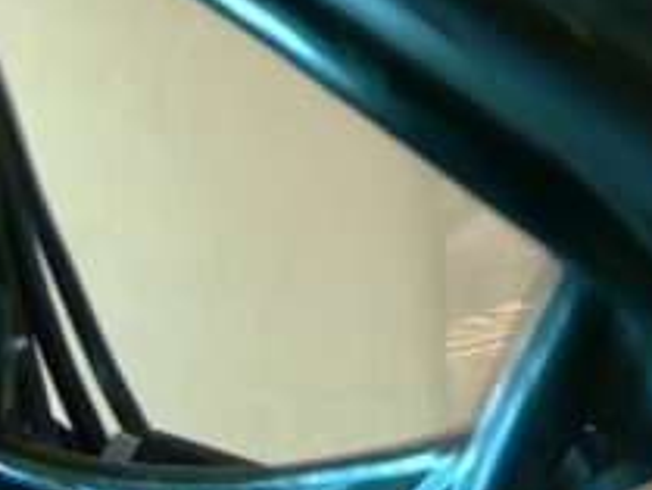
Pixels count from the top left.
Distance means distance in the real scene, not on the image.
est. distance the point at (x=354, y=263) to the point at (x=341, y=191) = 8 centimetres
depth of the point at (x=210, y=354) = 100 centimetres
the point at (x=528, y=273) depth = 88 centimetres
the point at (x=188, y=82) camera distance = 104 centimetres
depth at the point at (x=272, y=220) = 104 centimetres
the point at (x=157, y=285) depth estimate = 100 centimetres
camera-to-point at (x=354, y=263) distance = 106 centimetres
